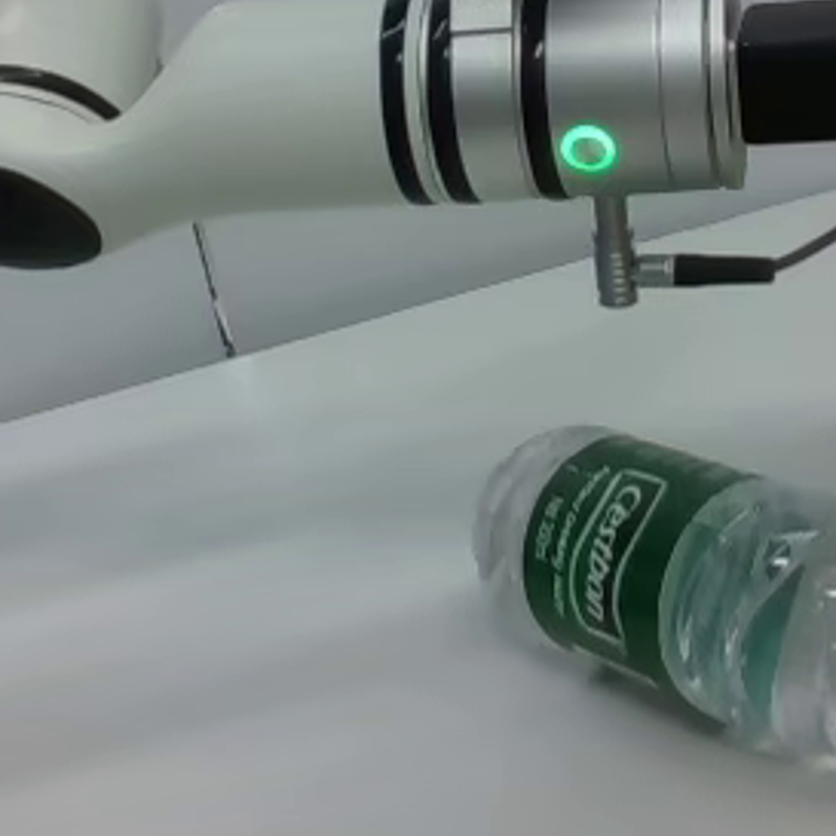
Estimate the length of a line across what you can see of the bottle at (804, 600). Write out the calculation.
True size ≈ 6.2 cm
Endpoints: (761, 748), (835, 498)
Size in the image = √((835 - 761)² + (748 - 498)²) = 261 px
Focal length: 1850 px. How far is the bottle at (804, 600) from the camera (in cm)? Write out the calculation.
Distance from the camera = focal length · true size / size in the image = 1850 · 6.2 / 261 = 43.9 cm
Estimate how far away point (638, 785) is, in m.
0.449
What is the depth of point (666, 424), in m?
0.668
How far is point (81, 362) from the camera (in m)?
0.852
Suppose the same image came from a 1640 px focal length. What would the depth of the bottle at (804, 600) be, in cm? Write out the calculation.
Distance from the camera = focal length · true size / size in the image = 1640 · 6.2 / 261 = 39.0 cm
